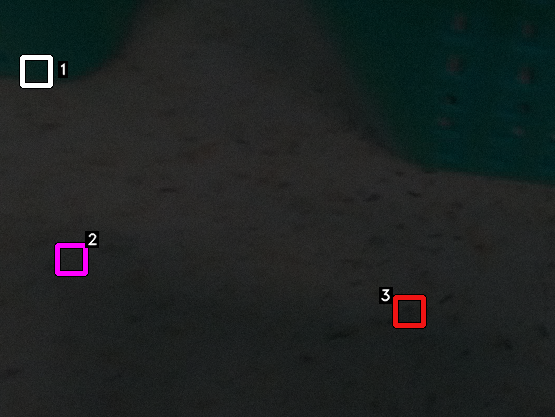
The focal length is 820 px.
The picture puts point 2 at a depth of 7 inches.
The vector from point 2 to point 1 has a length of 2 inches.
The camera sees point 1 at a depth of 8 inches.
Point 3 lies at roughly 7 inches from the camera.
